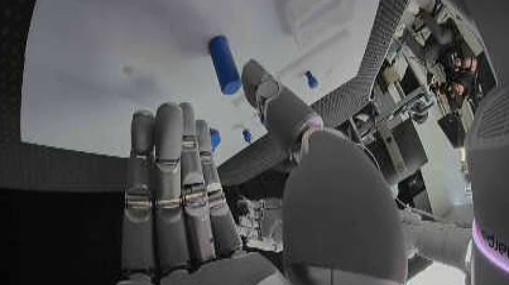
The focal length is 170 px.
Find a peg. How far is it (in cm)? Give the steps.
Location: (224, 63)
Endpoints: (215, 37), (234, 93)
Apparent span = sqrt((234 - 215)**2 + (93 - 37)**2) = 59 px
Physical span ~ 4.1 cm
Depth = focal length * physical span / apparent span = 170 * 4.1 / 59 = 11.8 cm
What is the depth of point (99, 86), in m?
0.103
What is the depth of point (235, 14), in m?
0.115
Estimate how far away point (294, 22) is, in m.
0.127
